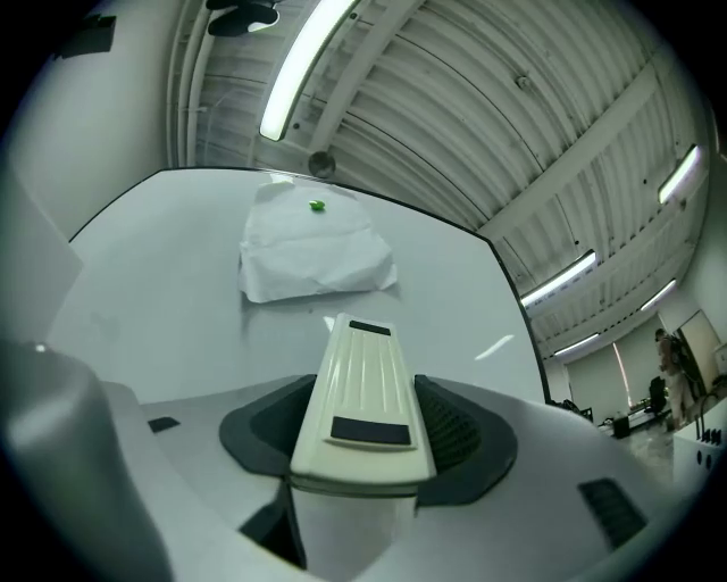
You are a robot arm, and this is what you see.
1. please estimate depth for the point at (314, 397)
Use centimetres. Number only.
6.6
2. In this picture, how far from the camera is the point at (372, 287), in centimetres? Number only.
20.8
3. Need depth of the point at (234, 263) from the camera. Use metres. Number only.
0.181
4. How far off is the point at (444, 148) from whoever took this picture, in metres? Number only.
1.126
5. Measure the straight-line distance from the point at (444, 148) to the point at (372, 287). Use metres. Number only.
1.637
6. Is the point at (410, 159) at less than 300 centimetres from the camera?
Yes.
